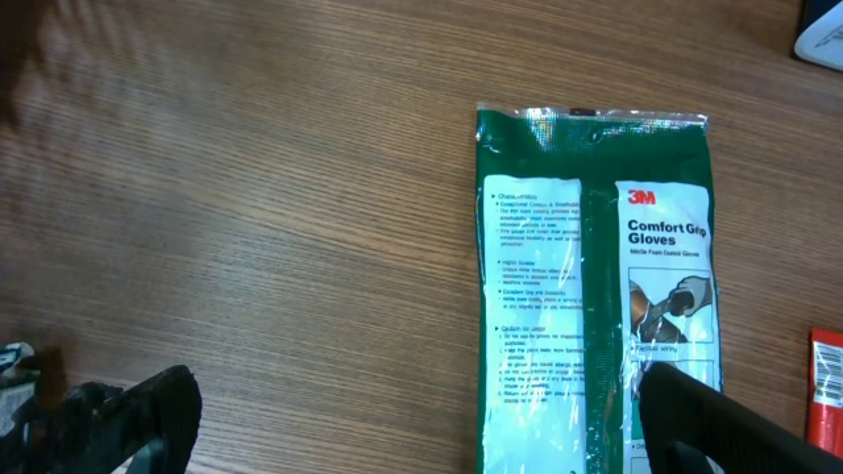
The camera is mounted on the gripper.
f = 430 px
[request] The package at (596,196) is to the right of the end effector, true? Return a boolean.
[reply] true
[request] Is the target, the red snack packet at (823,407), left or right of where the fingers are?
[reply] That's right.
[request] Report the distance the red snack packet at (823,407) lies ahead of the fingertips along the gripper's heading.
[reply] 9.6cm ahead.
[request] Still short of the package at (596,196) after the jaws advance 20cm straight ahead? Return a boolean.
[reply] false
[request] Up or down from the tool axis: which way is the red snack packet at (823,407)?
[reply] It's down in the gripper's frame.
